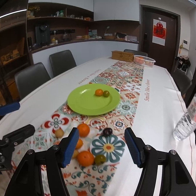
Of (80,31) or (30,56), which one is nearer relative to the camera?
(30,56)

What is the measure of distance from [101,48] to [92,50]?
1.052 feet

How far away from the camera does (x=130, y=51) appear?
1161mm

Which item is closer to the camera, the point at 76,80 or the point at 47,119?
the point at 47,119

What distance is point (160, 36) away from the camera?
4.849ft

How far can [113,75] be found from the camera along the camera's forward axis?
61.6 cm

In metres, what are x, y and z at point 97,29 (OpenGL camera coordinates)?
(-0.039, 1.788, -1.933)

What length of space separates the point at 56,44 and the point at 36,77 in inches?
21.90

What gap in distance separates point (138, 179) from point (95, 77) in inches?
22.49

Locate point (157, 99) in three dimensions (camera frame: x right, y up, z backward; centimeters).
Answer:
(29.4, -0.2, -39.7)

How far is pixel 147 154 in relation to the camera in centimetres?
6.1

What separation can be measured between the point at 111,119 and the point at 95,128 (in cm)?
6.5

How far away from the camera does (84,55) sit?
1.606 meters

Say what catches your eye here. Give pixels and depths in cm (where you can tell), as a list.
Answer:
- water bottle (193, 114)
- green plate (84, 105): 36.4 cm
- small orange fruit (99, 92): 40.1 cm
- woven box (122, 56): 97.1 cm
- green fruit (106, 93): 39.5 cm

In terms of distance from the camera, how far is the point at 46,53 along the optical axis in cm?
93.4

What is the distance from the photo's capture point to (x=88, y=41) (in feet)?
5.166

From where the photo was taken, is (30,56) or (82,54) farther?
(82,54)

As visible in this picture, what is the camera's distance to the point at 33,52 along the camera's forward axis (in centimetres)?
77.4
